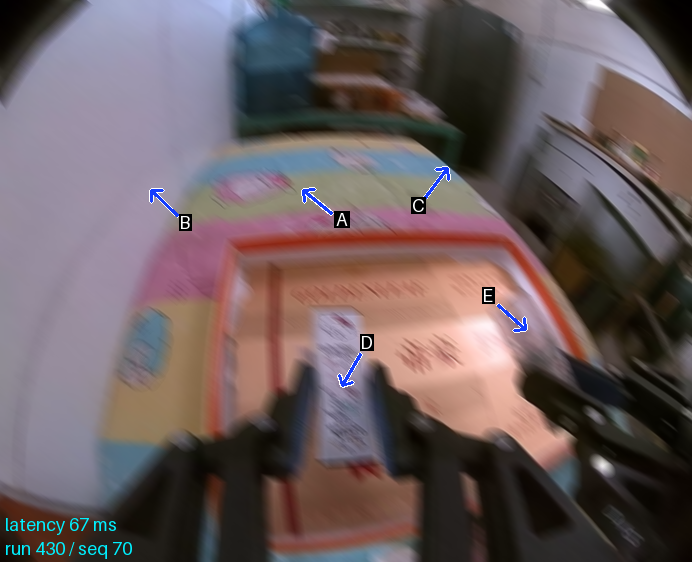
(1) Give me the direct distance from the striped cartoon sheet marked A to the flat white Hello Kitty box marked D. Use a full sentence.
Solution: The distance from the striped cartoon sheet marked A to the flat white Hello Kitty box marked D is 30.3 centimeters.
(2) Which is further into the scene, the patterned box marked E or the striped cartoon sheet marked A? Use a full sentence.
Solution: Of the patterned box marked E and the striped cartoon sheet marked A, the one with the larger depth is the striped cartoon sheet.
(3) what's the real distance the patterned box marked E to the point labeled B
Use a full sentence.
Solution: The 3D distance between the patterned box marked E and the point labeled B comes to 38.4 centimeters.
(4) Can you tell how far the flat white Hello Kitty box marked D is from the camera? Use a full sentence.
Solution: The scene depth at the flat white Hello Kitty box marked D is 11.5 centimeters.
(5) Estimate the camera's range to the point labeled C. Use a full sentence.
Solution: From the look of it, the point labeled C is 47.2 centimeters from the camera.
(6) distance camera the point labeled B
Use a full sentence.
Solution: The z-distance from the camera to the point labeled B is 24.3 centimeters.
